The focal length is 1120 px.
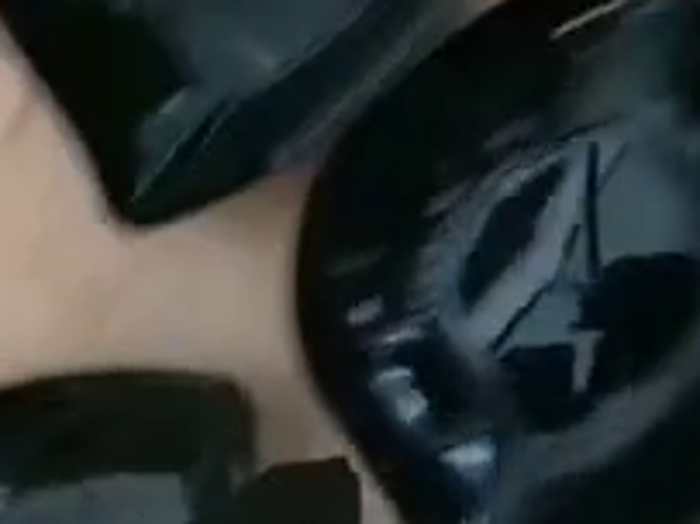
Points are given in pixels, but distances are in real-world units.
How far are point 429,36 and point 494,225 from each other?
0.037 m

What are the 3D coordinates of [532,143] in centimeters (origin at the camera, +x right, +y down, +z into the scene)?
(2.9, -1.8, 17.1)

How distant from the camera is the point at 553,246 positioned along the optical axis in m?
0.169

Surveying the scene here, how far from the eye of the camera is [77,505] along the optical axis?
0.193 metres

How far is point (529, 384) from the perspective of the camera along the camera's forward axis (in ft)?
0.558

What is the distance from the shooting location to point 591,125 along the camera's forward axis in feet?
0.555

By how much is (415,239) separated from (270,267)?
0.043 metres

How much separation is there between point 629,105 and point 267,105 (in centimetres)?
5.9

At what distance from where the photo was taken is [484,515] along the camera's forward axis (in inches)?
6.77

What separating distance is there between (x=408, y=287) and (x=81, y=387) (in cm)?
6.2

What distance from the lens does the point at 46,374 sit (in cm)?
22.2

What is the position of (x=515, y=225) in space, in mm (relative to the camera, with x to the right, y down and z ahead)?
(26, -6, 171)

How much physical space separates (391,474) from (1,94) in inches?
4.38

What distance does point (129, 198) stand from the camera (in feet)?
0.633

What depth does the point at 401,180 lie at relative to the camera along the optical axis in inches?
7.00

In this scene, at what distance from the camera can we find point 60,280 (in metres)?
0.221

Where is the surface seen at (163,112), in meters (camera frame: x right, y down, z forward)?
(-0.030, -0.025, 0.192)

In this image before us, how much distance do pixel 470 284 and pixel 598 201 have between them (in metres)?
0.023
